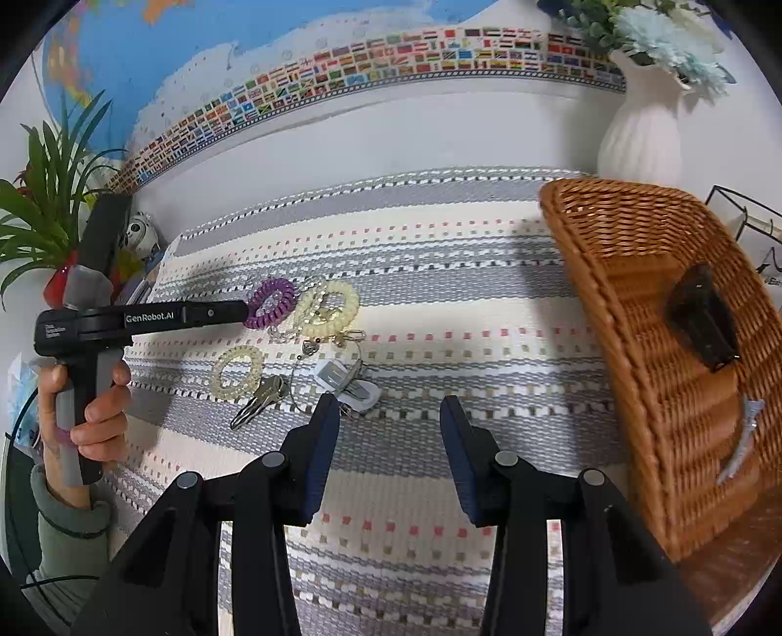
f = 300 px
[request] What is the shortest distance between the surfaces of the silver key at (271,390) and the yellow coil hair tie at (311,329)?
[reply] About 3.9 centimetres.
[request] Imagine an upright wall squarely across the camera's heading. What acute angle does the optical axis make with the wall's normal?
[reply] About 51 degrees.
